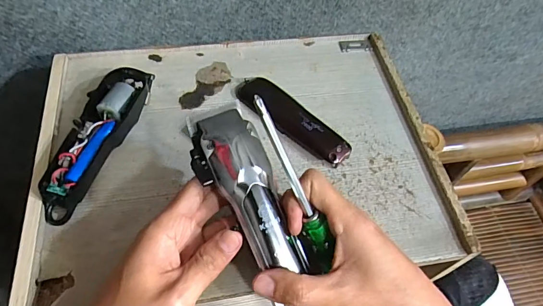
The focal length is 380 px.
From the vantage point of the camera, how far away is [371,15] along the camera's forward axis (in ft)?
1.763

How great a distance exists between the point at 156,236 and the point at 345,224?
13.5 centimetres

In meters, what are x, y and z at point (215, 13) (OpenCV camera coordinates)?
(-0.071, -0.177, 0.484)

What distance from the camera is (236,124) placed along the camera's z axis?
0.298m

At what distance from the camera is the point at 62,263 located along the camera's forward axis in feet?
1.082

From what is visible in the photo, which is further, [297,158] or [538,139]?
[538,139]

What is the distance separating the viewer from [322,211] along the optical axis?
0.283 metres

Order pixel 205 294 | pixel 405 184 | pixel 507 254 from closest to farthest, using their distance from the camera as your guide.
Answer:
1. pixel 205 294
2. pixel 405 184
3. pixel 507 254

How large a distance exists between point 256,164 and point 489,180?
0.837 meters

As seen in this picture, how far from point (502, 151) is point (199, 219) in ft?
2.396

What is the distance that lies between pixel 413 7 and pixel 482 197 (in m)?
0.712

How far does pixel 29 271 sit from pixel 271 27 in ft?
1.290

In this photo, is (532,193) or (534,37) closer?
(534,37)

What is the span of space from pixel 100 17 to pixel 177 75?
120mm

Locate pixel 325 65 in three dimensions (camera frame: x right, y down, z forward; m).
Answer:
(0.067, -0.109, 0.476)

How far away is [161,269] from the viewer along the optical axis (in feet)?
0.876

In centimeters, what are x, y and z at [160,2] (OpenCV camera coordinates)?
(-13.3, -18.0, 45.7)

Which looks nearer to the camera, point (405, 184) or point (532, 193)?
point (405, 184)

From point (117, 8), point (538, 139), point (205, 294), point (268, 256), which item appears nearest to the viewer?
point (268, 256)

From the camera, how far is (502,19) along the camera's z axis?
23.25 inches

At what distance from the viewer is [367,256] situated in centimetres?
27.3

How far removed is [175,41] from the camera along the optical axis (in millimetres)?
504

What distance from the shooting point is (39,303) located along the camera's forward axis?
0.312 m
